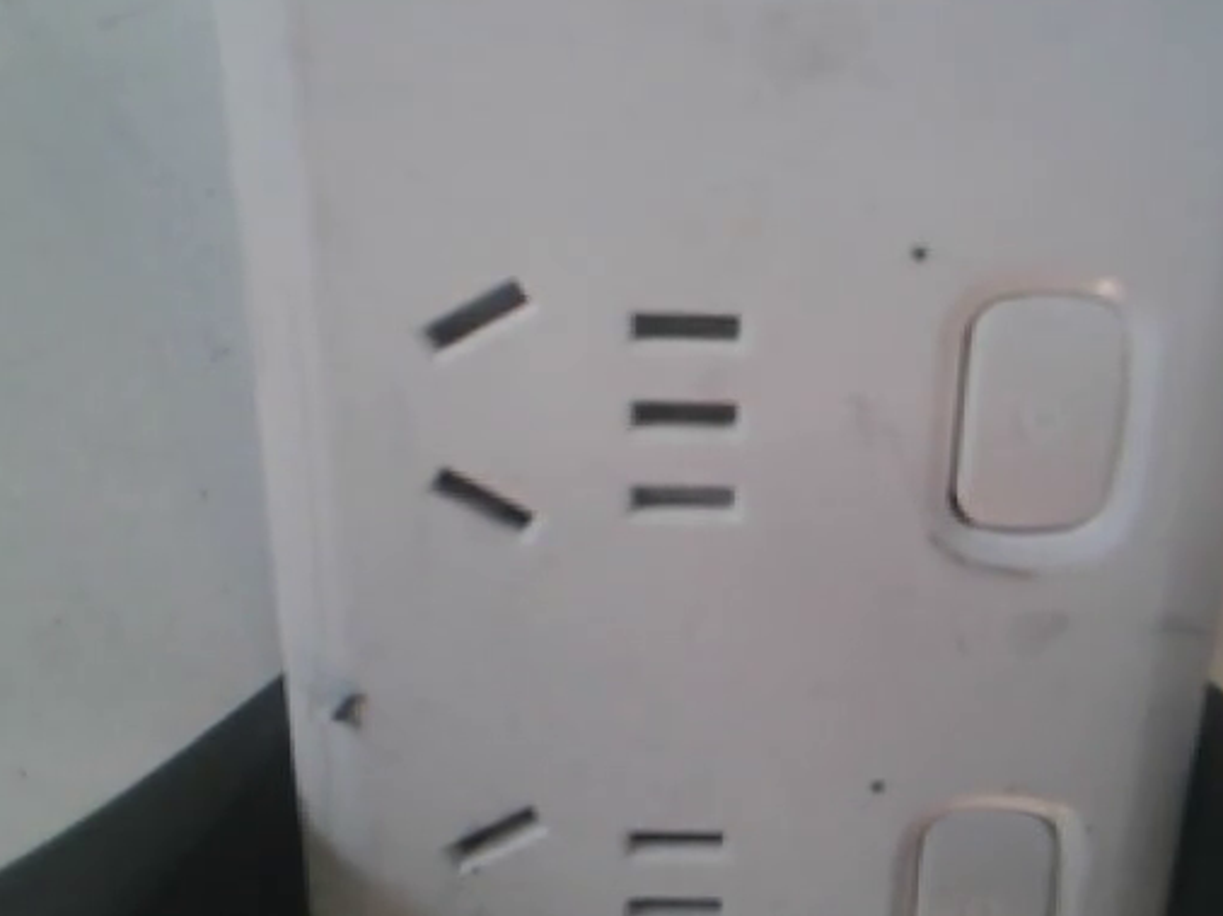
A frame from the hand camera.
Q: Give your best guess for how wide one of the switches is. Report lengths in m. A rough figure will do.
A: roughly 0.01 metres
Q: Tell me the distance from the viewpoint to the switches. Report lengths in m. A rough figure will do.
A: roughly 0.08 metres
